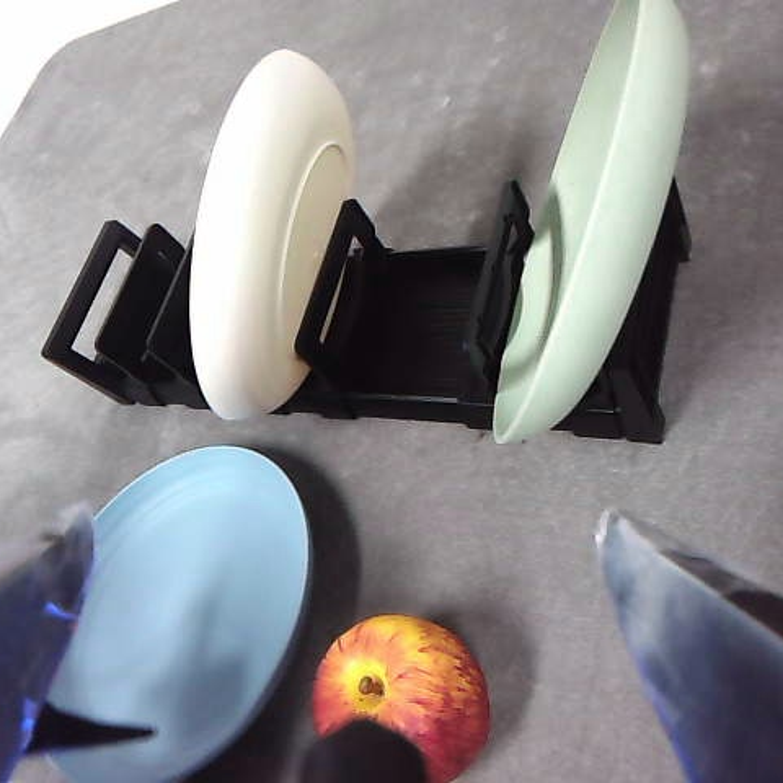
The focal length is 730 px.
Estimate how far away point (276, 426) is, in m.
0.48
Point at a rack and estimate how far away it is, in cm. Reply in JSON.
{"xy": [413, 335], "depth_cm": 45.6}
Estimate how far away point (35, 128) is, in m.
0.90
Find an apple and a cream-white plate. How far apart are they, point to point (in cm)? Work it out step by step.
Apple: pixel (405, 676), depth: about 29.8 cm
Cream-white plate: pixel (266, 229), depth: about 32.6 cm
Gap in the image plane: about 19.7 cm
Depth gap = 32.6 - 29.8 = 2.8 cm
Straight-line distance = sqrt(gap in the image plane^2 + depth gap^2) = sqrt(19.7^2 + 2.8^2) = 19.9 cm
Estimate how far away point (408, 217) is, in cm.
51.2
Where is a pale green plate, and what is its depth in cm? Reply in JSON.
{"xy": [601, 214], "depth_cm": 22.9}
